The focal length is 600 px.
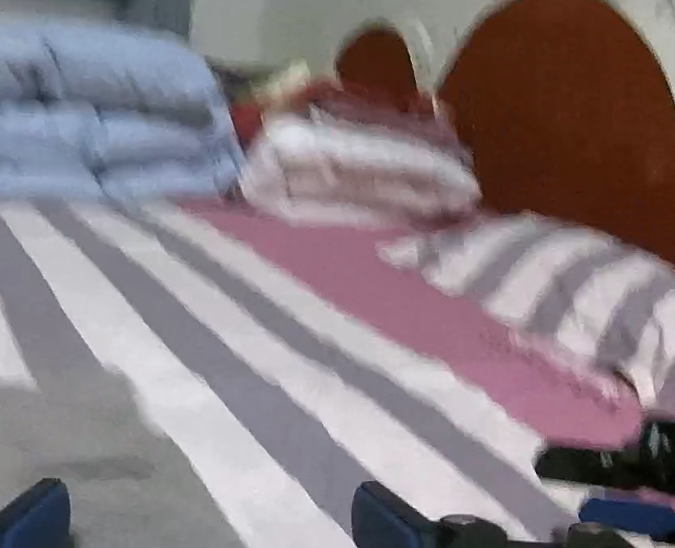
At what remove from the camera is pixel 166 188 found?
88.0cm

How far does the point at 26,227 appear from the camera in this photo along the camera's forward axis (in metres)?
0.596

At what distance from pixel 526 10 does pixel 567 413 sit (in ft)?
3.299

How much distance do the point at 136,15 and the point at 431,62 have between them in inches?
34.72

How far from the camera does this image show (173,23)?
1646mm

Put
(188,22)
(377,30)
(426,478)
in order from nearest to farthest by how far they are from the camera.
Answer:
(426,478), (377,30), (188,22)

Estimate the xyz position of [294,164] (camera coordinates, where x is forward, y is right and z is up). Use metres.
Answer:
(0.967, -0.066, 0.178)

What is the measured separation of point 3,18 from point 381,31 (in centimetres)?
104.3

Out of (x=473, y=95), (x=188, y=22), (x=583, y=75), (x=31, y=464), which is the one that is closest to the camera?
(x=31, y=464)

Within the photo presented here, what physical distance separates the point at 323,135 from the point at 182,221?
0.323 meters

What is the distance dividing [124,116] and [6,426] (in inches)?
26.75

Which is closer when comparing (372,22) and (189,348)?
(189,348)

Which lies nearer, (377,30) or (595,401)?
(595,401)

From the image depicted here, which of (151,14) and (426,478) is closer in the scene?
(426,478)

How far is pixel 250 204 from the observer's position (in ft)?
3.206

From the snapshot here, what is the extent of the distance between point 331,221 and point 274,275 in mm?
397

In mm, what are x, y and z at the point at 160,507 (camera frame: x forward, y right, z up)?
(224, -71, -95)

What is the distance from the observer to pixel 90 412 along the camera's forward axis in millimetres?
279

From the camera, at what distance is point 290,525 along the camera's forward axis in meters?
0.234

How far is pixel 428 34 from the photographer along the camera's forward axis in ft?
4.596

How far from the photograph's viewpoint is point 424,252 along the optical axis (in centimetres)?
86.8

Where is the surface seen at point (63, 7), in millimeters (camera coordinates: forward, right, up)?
(1521, -766, 823)

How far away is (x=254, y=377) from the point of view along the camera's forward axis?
361mm
